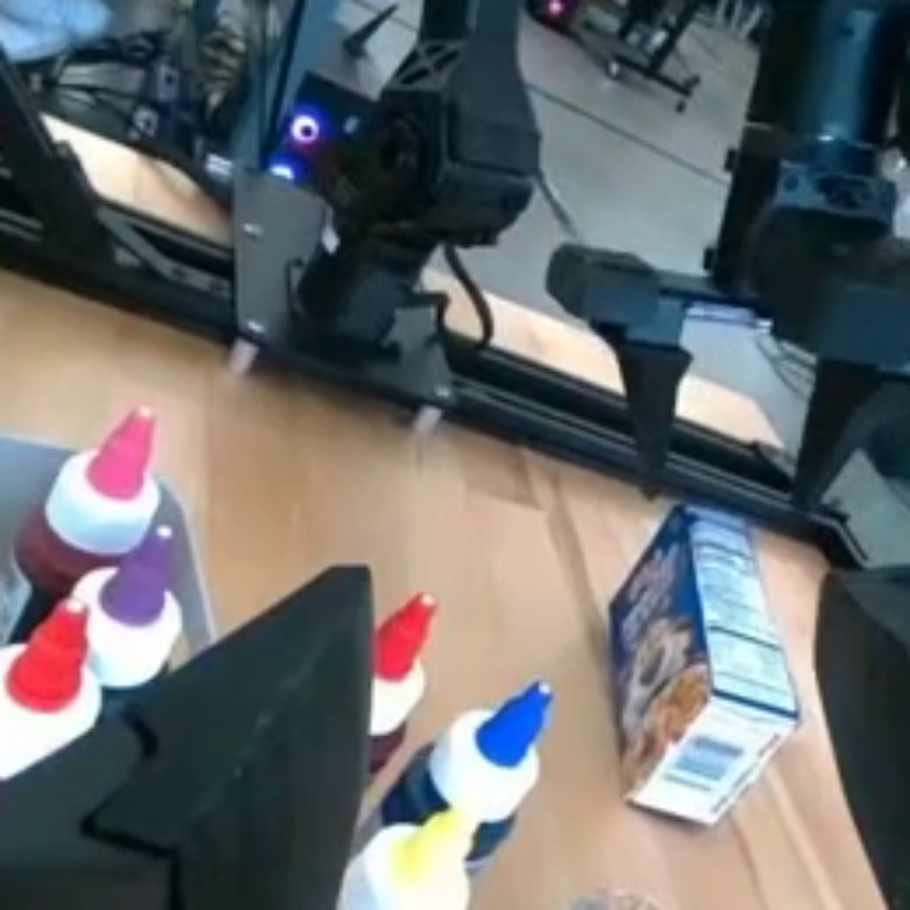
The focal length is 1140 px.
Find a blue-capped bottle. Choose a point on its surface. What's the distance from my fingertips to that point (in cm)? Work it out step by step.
Where the fingertips would meet: pixel (611, 620), depth: about 10.9 cm
Blue-capped bottle: pixel (474, 771), depth: about 30.4 cm
Ahead = object depth - fingertip depth = 30.4 - 10.9 = 19.5 cm
Right of the fingertips: about -1.8 cm
Down from the fingertips: about 7.4 cm
Straight-line distance = sqrt(ahead^2 + right^2 + down^2) = sqrt(19.5^2 + (-1.8)^2 + 7.4^2) = 20.9 cm
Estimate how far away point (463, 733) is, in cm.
31.0
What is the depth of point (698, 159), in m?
5.311
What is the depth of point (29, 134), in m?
0.505
